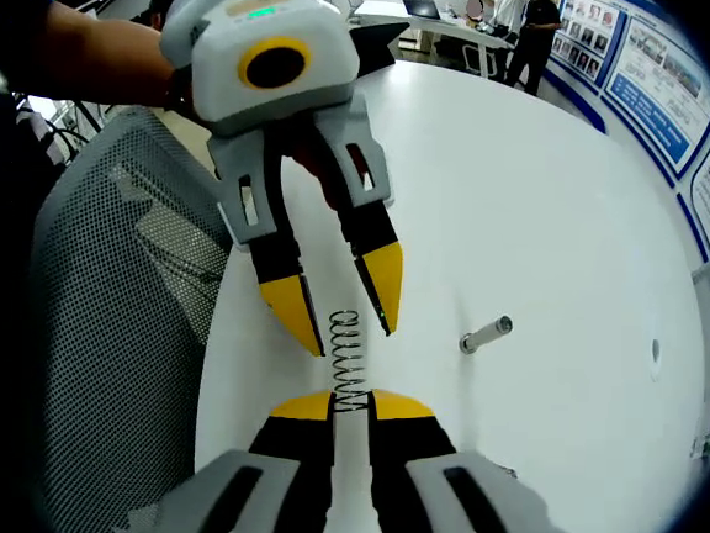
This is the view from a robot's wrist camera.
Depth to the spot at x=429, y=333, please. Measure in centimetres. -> That's 19.5 centimetres.
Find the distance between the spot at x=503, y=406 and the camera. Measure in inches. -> Roughly 6.5 inches.
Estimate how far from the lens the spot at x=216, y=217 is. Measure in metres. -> Looks like 0.233 metres.
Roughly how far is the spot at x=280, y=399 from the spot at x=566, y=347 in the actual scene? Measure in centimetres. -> About 26.6 centimetres.
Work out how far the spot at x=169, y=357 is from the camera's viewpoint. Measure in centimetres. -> I'd estimate 17.3 centimetres.
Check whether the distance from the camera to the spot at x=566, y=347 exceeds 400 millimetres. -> No.
